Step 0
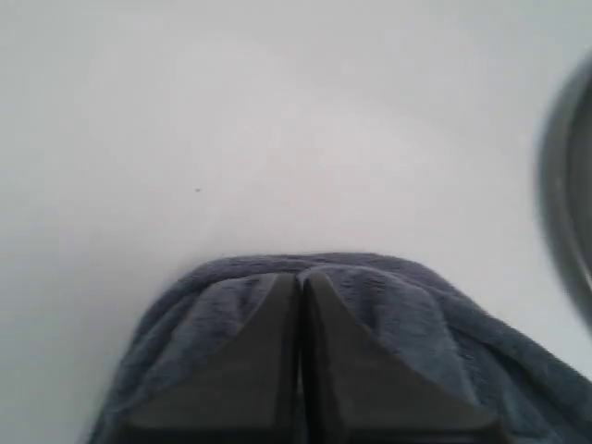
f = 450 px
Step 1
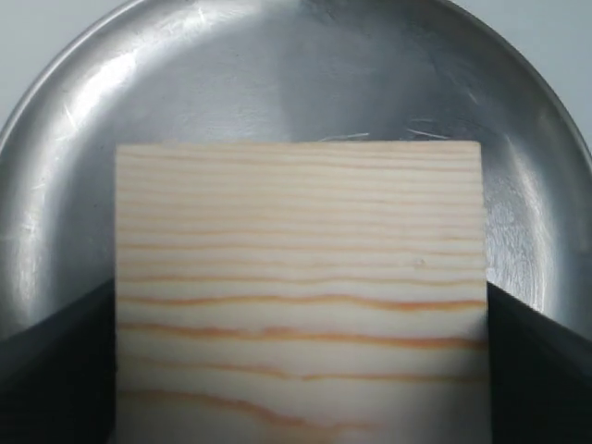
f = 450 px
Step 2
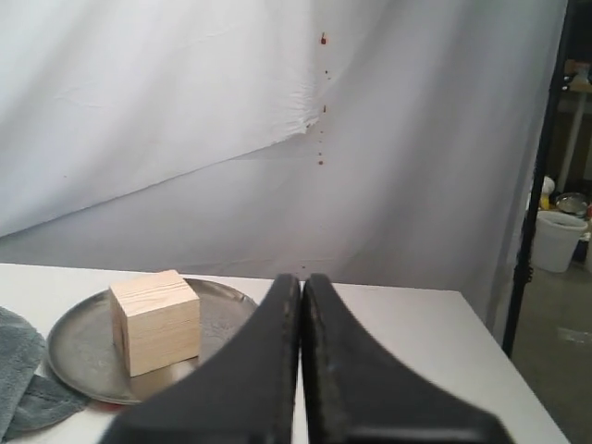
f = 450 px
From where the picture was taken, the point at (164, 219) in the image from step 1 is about 86 millimeters away.
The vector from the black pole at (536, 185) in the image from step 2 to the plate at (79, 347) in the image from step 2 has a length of 923 millimeters.
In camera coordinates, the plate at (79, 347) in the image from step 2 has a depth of 549 millimeters.
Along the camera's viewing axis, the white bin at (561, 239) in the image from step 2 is 2741 millimeters out.
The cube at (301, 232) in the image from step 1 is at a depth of 85 millimeters.
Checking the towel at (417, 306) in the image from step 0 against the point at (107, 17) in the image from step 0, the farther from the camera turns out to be the point at (107, 17) in the image from step 0.
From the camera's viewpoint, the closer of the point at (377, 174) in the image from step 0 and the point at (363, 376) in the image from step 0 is the point at (363, 376) in the image from step 0.
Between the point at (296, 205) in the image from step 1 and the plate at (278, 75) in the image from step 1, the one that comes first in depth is the point at (296, 205) in the image from step 1.
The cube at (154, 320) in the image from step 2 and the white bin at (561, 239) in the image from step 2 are 2835 millimeters apart.
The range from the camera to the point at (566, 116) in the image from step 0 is 268 millimeters.
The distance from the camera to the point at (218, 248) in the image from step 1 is 85 millimeters.
